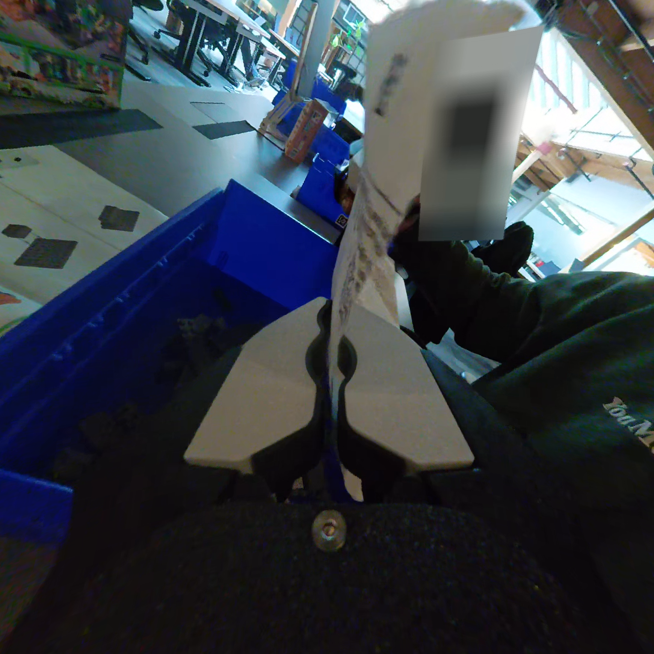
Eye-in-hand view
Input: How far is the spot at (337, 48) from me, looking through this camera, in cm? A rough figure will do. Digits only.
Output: 483
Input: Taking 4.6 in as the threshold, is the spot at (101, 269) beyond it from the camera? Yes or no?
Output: yes
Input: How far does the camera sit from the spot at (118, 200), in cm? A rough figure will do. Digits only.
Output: 35
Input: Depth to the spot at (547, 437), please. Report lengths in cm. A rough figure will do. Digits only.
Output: 30
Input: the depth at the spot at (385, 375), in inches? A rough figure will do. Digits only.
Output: 3
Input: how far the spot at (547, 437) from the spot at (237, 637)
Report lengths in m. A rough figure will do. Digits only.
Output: 0.36
